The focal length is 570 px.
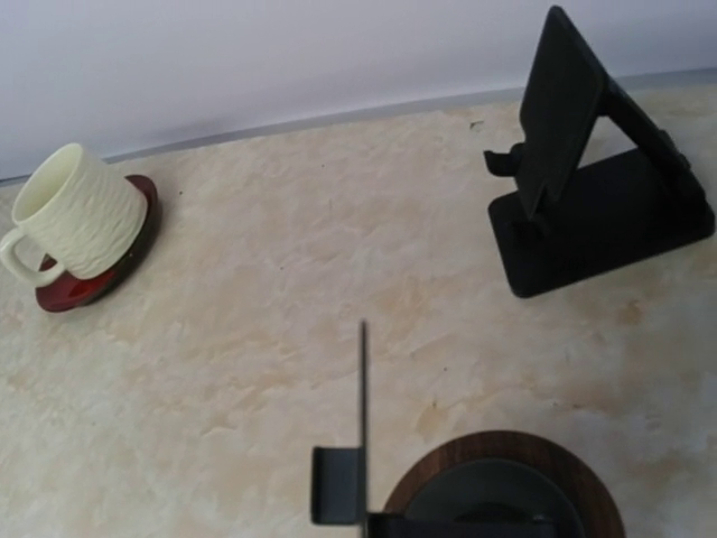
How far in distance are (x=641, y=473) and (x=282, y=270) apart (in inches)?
10.30

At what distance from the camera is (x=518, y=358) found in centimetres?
28.2

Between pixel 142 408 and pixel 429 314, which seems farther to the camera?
pixel 142 408

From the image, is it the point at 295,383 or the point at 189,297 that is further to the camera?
the point at 189,297

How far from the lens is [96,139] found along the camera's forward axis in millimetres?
650

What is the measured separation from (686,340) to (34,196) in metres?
0.523

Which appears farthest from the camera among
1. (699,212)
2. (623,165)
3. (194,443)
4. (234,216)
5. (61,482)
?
(234,216)

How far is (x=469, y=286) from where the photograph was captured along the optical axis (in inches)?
12.63

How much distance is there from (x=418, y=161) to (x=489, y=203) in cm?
7.3

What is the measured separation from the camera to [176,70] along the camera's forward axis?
0.510 m

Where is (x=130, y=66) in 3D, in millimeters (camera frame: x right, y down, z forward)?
(-219, -200, 524)

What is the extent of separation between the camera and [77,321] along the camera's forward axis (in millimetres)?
486

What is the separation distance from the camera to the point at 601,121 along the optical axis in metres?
0.345

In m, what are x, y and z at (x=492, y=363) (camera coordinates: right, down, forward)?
(0.071, 0.048, 0.287)

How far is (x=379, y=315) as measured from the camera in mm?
338

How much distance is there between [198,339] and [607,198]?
11.15 inches

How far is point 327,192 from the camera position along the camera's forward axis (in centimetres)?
42.5

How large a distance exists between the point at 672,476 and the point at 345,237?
0.249m

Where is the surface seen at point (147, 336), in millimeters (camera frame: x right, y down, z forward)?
(-159, 52, 426)

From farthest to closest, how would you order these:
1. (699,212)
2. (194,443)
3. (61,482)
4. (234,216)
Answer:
(234,216), (61,482), (194,443), (699,212)

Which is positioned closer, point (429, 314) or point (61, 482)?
point (429, 314)

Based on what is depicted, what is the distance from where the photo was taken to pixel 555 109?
9.37 inches
